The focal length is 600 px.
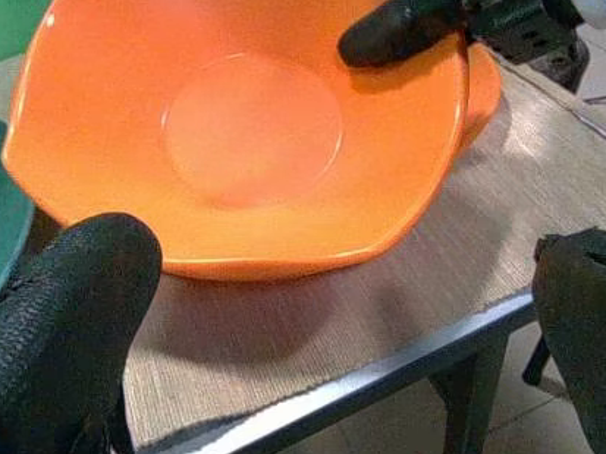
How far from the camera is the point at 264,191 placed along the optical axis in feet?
0.911

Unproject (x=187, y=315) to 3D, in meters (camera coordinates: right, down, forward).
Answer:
(-0.048, 0.036, 0.247)

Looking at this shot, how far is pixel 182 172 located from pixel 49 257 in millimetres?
213

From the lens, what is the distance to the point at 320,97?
0.300 m

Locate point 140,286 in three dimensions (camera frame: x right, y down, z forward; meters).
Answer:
(-0.026, 0.009, 0.094)

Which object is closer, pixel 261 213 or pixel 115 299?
pixel 115 299

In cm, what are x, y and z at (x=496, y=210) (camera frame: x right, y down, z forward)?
(8.5, -0.8, 26.6)

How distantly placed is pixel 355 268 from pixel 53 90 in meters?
0.151

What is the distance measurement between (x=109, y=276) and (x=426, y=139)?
0.182 m

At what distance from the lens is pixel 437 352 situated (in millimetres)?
231

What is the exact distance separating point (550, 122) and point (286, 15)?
14.5 cm

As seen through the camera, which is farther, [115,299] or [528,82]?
[528,82]

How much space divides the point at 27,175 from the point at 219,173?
9.1 cm

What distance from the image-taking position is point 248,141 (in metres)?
0.293

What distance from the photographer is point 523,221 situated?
0.260 m

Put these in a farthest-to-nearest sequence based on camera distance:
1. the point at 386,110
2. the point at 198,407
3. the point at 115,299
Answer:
the point at 386,110
the point at 198,407
the point at 115,299

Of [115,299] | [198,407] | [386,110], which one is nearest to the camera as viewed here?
[115,299]

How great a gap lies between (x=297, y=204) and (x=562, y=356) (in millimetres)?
180

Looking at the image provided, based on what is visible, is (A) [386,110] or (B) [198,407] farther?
(A) [386,110]

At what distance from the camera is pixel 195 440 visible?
0.215m

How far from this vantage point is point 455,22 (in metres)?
0.234

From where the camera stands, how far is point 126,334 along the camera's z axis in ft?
0.294

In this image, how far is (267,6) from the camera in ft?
1.010
